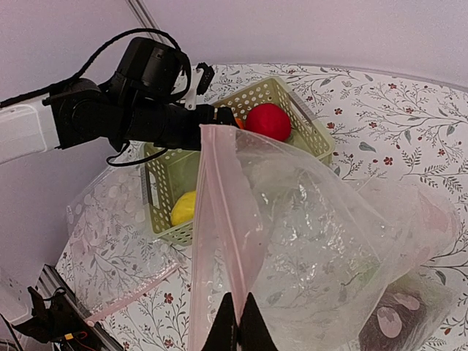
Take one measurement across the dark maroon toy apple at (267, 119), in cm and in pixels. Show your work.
Physical span ~ 7.4 cm
Endpoints: (249, 113), (290, 127)
Span in pixels = sqrt((290 - 249)**2 + (127 - 113)**2) = 43 px
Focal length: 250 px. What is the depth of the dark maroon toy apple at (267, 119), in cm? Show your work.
Depth = focal length * physical span / span in pixels = 250 * 7.4 / 43 = 43.0 cm
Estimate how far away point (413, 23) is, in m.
0.342
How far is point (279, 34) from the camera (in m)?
0.531
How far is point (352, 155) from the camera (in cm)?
38.8
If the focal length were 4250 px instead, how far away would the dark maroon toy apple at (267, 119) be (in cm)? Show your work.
Depth = focal length * physical span / span in pixels = 4250 * 7.4 / 43 = 731.4 cm
